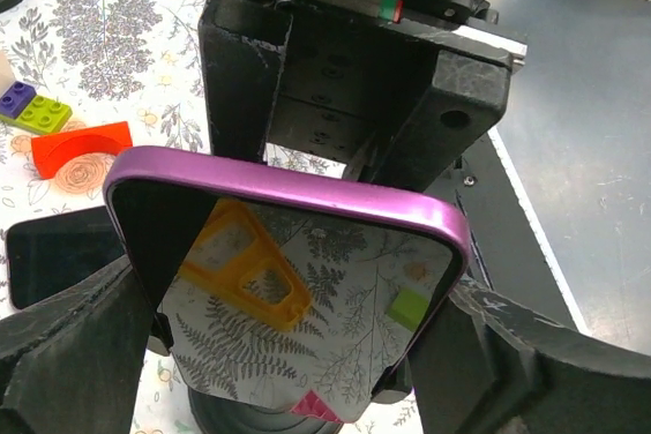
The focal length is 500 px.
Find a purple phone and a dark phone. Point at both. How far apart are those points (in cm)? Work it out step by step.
Purple phone: at (366, 241), depth ≈ 9.5 cm
Dark phone: at (64, 245), depth ≈ 36.5 cm
Offset in the image plane ≈ 18.4 cm
Depth offset = 36.5 - 9.5 = 27.0 cm
Straight-line distance = √(offset in the image plane² + depth offset²) = √(18.4² + 27.0²) = 32.7 cm
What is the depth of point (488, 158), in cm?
46.4
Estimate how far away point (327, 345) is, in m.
0.129
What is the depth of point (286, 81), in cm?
15.2
